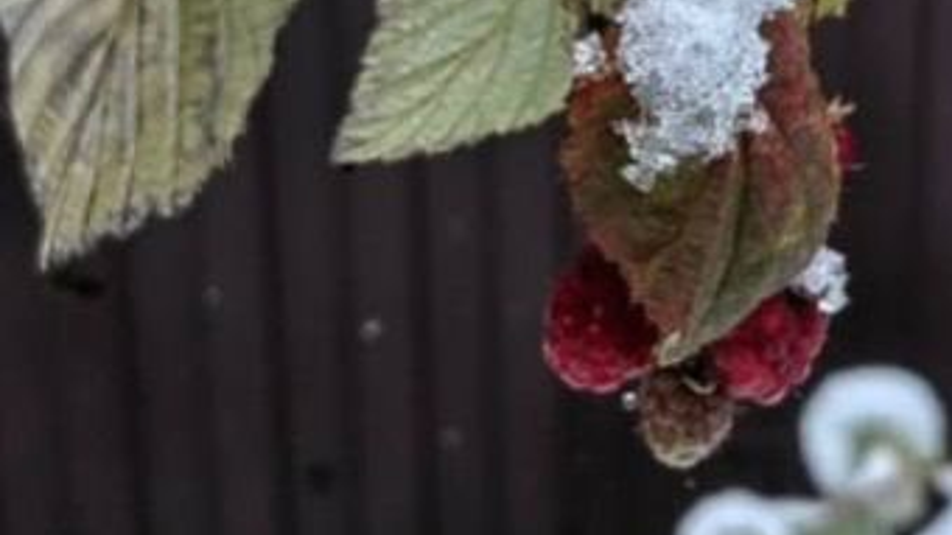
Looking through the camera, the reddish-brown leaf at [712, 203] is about 38.6 cm away.
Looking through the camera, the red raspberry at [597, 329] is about 43.2 cm away.
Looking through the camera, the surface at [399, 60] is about 46.2 cm away.
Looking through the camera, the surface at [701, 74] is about 38.0 cm away.
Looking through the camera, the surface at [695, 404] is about 43.3 cm away.
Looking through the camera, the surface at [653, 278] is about 38.8 cm away.
